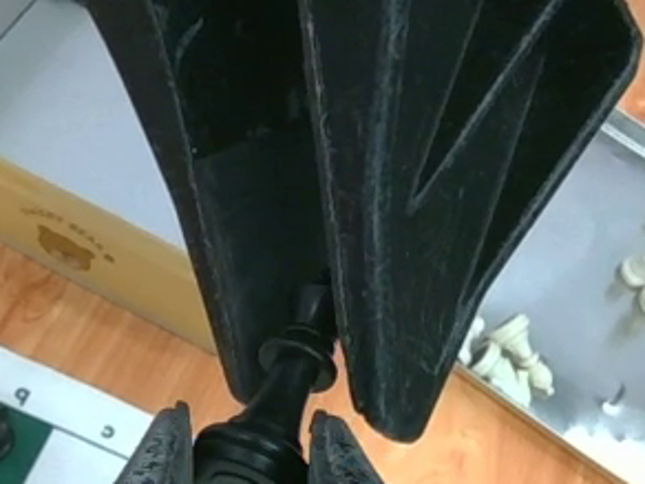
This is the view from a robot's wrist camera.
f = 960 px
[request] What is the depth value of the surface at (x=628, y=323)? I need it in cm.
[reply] Close to 45.7 cm.
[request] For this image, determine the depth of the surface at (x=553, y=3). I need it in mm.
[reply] 158 mm from the camera.
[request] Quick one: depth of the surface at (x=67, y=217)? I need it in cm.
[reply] Looks like 36.6 cm.
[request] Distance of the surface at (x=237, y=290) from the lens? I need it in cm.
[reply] That's 16.0 cm.
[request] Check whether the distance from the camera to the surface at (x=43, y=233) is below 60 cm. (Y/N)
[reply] Y
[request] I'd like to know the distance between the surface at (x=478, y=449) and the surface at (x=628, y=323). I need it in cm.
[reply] I get 10.5 cm.
